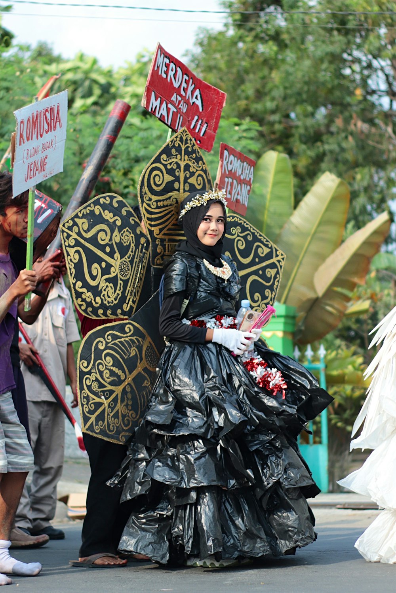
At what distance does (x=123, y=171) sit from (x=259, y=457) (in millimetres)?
14406

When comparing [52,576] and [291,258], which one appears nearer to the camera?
[52,576]

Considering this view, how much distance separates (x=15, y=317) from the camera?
25.3ft

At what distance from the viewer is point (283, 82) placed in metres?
30.5

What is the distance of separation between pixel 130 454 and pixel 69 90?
55.5 feet

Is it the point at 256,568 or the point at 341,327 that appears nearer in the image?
the point at 256,568

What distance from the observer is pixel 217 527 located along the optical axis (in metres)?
7.34

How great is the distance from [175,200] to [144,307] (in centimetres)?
77

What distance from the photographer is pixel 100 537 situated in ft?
26.2

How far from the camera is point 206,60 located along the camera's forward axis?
33257 millimetres

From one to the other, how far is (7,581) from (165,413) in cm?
122

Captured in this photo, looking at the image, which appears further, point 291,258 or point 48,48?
point 48,48

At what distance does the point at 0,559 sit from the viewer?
715 centimetres

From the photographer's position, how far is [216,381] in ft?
25.4

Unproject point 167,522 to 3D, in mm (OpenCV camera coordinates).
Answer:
(-152, 1134, 7660)

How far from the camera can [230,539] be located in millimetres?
7478

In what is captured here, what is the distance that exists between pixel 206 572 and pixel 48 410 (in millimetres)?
3633

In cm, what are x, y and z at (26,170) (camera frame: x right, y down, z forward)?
(-82, -61, 733)

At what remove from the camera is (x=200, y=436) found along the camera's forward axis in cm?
749

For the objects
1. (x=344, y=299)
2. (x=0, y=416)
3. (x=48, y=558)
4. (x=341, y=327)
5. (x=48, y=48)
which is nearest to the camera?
(x=0, y=416)

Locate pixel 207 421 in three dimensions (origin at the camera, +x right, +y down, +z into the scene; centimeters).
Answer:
(5, 61, 749)

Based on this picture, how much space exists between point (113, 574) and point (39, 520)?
3.31 meters

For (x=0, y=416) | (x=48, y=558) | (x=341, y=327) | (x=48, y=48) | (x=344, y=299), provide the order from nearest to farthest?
(x=0, y=416), (x=48, y=558), (x=344, y=299), (x=341, y=327), (x=48, y=48)
